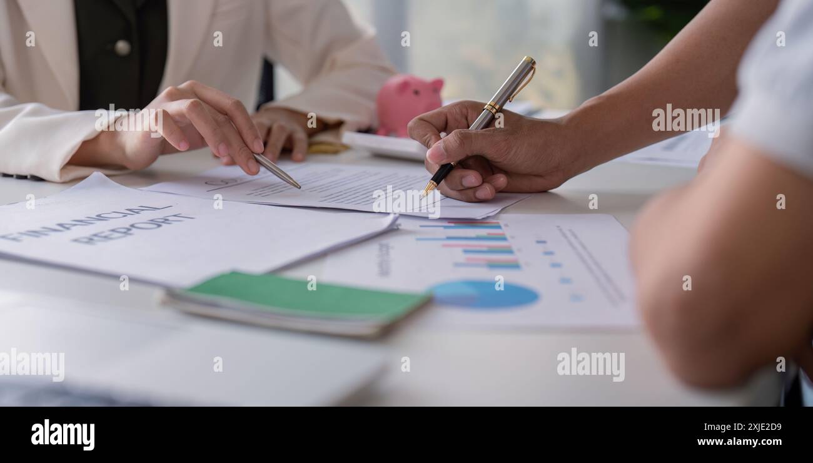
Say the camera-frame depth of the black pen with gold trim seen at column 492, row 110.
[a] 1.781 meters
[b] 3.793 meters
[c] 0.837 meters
[c] 0.837 meters
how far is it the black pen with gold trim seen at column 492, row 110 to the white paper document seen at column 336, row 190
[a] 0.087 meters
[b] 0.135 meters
[b] 0.135 meters
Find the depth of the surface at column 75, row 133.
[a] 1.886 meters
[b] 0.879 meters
[b] 0.879 meters
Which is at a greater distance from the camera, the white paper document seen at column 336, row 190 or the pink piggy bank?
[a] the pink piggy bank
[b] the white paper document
[a] the pink piggy bank
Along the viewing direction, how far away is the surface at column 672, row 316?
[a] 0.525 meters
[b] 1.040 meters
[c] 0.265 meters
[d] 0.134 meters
[a] 0.525 meters
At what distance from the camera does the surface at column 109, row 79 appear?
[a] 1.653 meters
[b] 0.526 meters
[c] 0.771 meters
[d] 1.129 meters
[d] 1.129 meters
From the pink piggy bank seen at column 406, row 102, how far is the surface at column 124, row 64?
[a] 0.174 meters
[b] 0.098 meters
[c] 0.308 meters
[c] 0.308 meters
